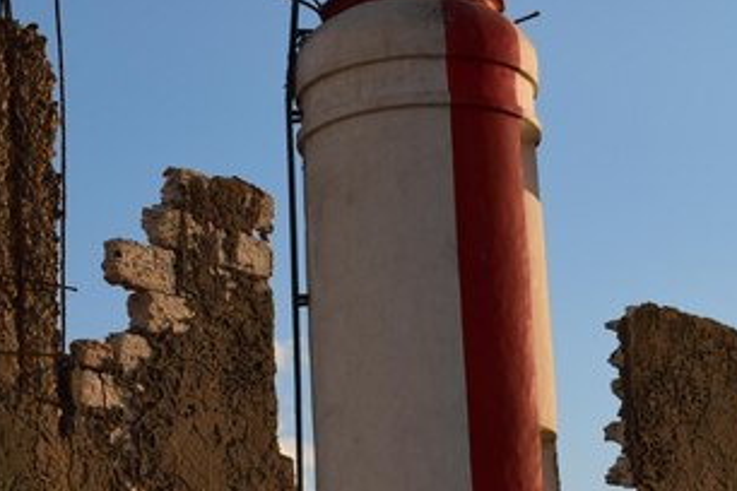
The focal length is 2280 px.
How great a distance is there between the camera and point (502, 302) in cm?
1277

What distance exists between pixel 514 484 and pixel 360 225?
178 cm

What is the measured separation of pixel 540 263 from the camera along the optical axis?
1328cm

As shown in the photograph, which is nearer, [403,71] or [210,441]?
[210,441]

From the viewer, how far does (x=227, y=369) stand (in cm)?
717

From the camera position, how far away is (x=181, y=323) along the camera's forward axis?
23.2ft

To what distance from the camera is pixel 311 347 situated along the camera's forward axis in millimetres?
12970

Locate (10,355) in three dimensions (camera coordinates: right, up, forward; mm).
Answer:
(-1028, -315, 6590)

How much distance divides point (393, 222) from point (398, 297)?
45cm

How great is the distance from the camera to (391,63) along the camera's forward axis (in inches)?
519

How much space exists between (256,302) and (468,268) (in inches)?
217

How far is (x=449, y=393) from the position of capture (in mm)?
12439

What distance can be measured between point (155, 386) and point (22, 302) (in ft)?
1.68

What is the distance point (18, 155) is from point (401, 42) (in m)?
6.42

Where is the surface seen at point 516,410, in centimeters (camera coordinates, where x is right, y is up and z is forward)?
(82, -91, 1256)

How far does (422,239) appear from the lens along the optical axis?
12.8 metres

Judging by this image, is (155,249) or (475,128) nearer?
(155,249)

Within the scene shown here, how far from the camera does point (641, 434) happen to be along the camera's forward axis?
28.3 ft

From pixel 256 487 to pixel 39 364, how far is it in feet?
2.80

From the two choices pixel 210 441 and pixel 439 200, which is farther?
pixel 439 200

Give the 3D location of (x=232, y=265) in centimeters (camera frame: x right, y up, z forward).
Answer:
(-43, -7, 731)
